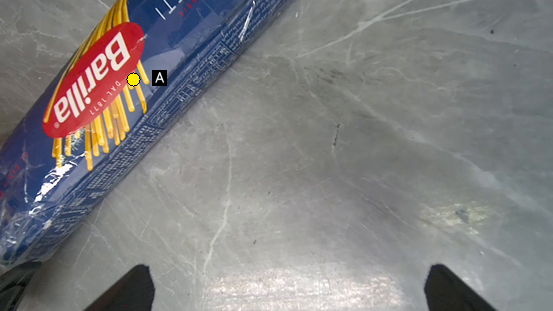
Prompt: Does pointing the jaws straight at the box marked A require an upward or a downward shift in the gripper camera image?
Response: Head up to aim at the box marked A.

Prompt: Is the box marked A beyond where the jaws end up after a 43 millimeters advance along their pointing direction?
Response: Yes

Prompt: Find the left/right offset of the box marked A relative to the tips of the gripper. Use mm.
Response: 89 millimeters left.

